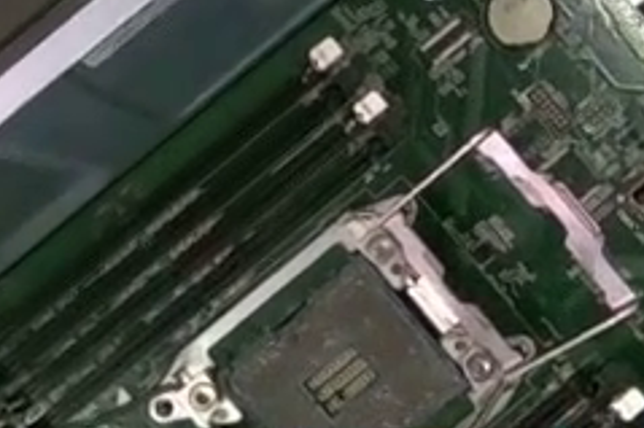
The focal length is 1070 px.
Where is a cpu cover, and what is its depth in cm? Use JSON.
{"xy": [575, 227], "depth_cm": 32.4}
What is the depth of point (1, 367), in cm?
32.5
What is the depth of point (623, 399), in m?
0.306
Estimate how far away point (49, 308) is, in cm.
32.7
